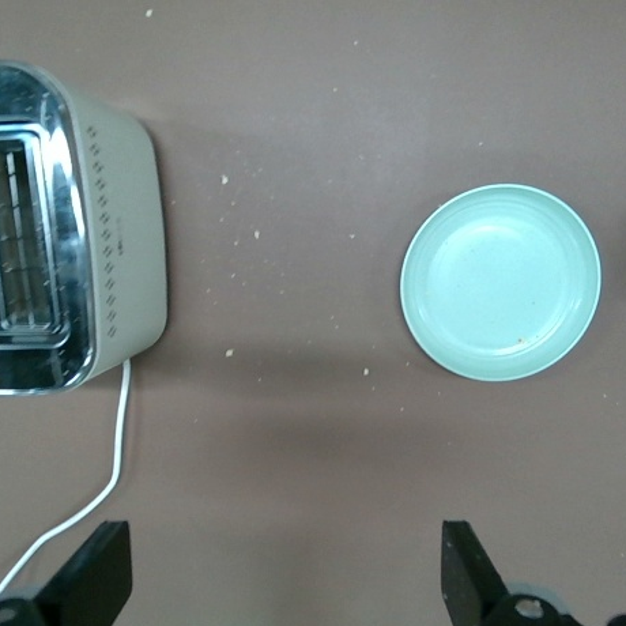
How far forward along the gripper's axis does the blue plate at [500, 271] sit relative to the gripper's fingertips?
38.3 cm along the approach axis.
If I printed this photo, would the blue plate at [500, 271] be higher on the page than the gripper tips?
Yes.
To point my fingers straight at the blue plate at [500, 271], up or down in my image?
Up, as the camera sees it.
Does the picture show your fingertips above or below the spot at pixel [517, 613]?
The fingertips appear above the spot at pixel [517, 613] in the picture.
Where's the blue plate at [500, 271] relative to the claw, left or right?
Looks like right.
